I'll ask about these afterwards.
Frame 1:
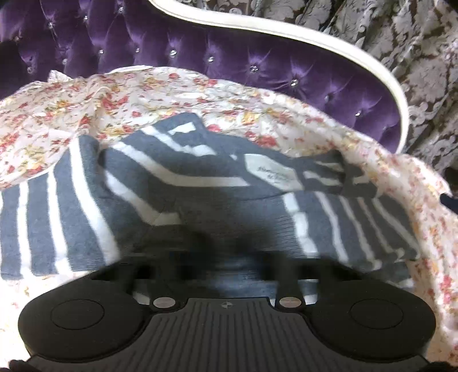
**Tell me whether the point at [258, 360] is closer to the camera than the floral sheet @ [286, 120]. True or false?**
True.

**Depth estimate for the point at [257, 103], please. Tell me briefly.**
The point at [257, 103] lies at roughly 402mm from the camera.

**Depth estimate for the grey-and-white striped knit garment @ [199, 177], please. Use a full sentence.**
From the lens, the grey-and-white striped knit garment @ [199, 177] is about 203mm away.

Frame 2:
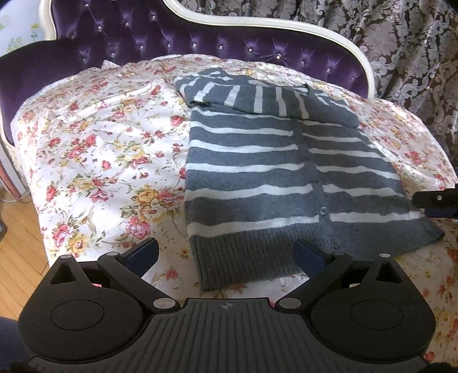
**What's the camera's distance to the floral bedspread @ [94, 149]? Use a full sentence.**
Looking through the camera, the floral bedspread @ [94, 149] is about 262mm away.

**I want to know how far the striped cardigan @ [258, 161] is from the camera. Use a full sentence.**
Relative to the camera, the striped cardigan @ [258, 161] sits at a depth of 255mm.

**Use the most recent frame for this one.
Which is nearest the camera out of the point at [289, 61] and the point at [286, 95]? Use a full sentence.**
Out of the point at [289, 61] and the point at [286, 95], closest to the camera is the point at [286, 95].

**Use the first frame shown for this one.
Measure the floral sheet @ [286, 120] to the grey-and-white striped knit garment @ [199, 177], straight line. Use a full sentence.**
As the crow flies, the floral sheet @ [286, 120] to the grey-and-white striped knit garment @ [199, 177] is 238mm.

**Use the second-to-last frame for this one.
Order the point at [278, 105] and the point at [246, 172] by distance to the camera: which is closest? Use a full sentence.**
Comparing how far the point at [278, 105] and the point at [246, 172] are from the camera, the nearer is the point at [246, 172].

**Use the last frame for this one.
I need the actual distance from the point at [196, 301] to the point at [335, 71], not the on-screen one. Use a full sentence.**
The real-world distance between the point at [196, 301] and the point at [335, 71] is approximately 822mm.

